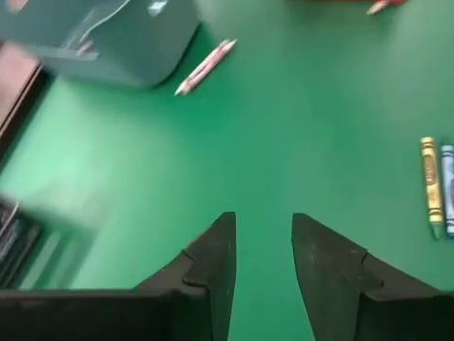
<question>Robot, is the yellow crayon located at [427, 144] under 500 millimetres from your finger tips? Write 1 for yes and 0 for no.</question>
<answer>1</answer>
